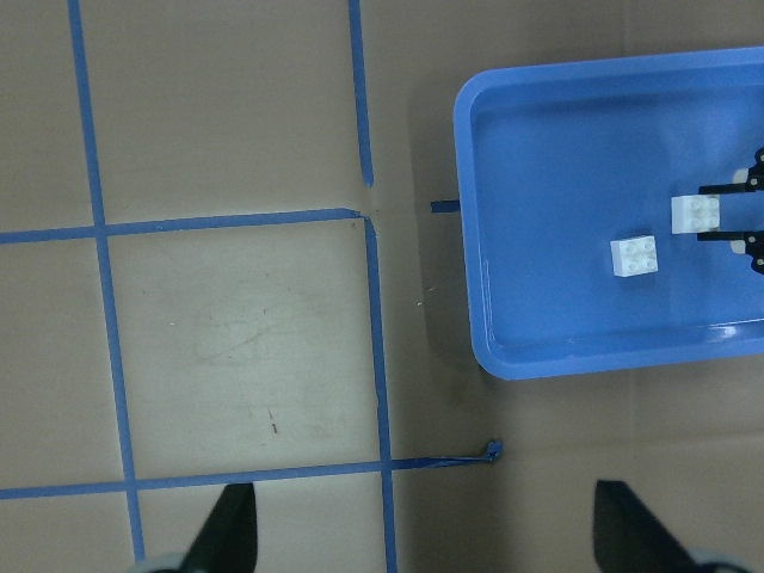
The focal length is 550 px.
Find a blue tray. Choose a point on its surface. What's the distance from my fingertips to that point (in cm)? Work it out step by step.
Where the fingertips would meet: at (428, 487), depth ≈ 16.0 cm
Blue tray: at (577, 154), depth ≈ 49.9 cm
Forward = object depth - fingertip depth = 49.9 - 16.0 = 33.9 cm
Right of the fingertips ≈ 16.1 cm
Down from the fingertips ≈ -17.9 cm
Total distance = √(forward² + right² + down²) = √(33.9² + 16.1² + (-17.9)²) = 41.6 cm
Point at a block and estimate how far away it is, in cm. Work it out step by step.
Position in the image: (635, 257)
Edges: (613, 259), (655, 253)
Size in pixels = √((655 - 613)² + (259 - 253)²) = 42 px
True size ≈ 3.6 cm
Distance from the camera = focal length · true size / size in pixels = 550 · 3.6 / 42 = 47.1 cm
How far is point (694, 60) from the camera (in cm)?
46.3
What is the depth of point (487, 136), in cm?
49.5
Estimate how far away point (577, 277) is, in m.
0.512
